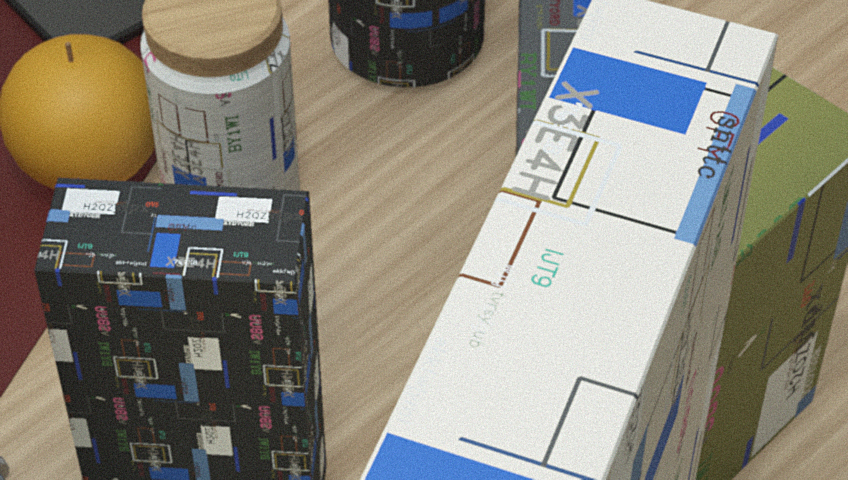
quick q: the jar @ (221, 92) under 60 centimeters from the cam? no
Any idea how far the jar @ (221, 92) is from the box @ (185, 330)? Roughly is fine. 16 centimeters
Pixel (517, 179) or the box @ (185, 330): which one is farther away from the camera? the box @ (185, 330)
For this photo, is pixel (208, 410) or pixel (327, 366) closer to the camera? pixel (208, 410)
